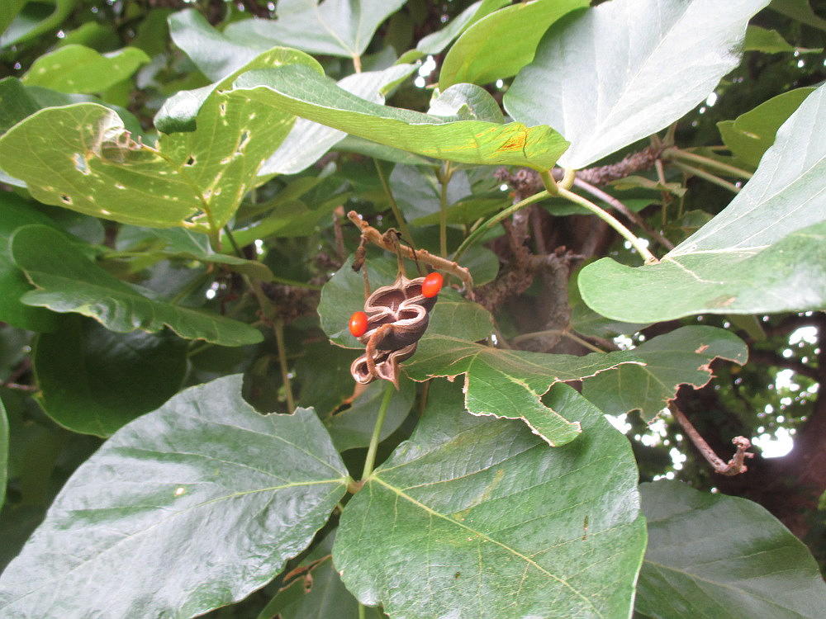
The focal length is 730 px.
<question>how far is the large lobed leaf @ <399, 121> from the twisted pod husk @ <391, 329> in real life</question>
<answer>7.7 centimeters</answer>
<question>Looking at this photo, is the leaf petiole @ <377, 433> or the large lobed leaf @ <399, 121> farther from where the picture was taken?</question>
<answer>the leaf petiole</answer>
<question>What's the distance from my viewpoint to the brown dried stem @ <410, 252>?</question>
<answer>32.3 centimeters</answer>
